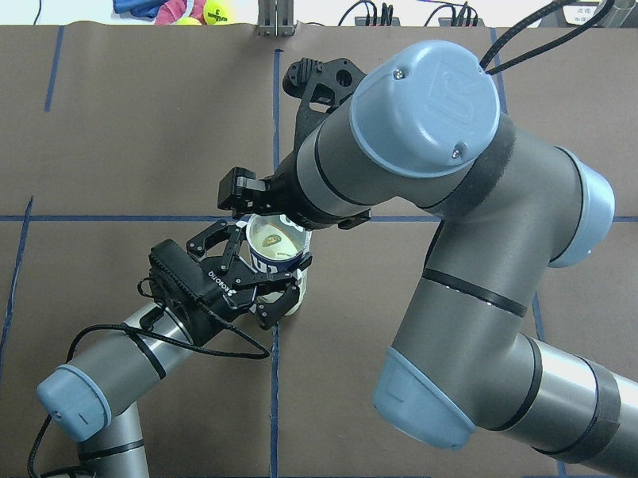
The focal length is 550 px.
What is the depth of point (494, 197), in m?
0.35
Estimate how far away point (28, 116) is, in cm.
96.7
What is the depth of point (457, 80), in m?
0.31
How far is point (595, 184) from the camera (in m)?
0.37
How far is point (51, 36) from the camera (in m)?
1.03
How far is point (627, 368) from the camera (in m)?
0.82
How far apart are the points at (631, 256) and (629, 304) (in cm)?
8.4
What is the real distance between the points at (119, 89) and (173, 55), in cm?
12.0
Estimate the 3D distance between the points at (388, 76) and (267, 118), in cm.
68.8
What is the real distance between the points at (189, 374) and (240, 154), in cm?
38.0
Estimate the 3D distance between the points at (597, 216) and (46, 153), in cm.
85.5
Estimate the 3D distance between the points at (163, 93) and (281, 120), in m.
0.21
